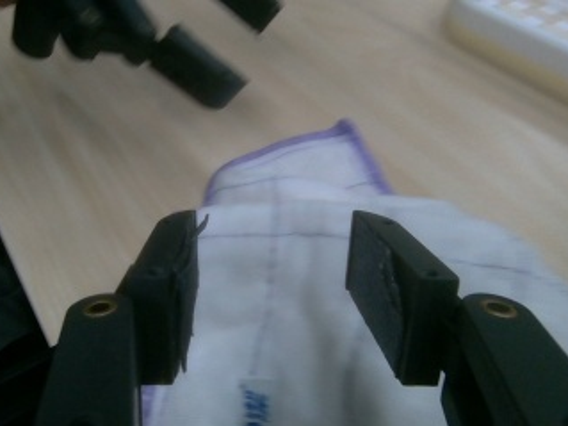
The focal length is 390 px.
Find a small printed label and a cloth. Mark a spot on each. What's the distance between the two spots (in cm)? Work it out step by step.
Small printed label: pixel (255, 387), depth ≈ 14.2 cm
Cloth: pixel (289, 369), depth ≈ 14.2 cm
Gap across the image ≈ 1.4 cm
Depth gap = 14.2 − 14.2 = 0.0 cm
Straight-line distance = √(gap across the image² + depth gap²) = √(1.4² + 0.0²) = 1.4 cm
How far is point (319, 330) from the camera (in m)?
0.142
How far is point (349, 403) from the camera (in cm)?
13.1
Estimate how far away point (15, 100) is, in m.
0.252
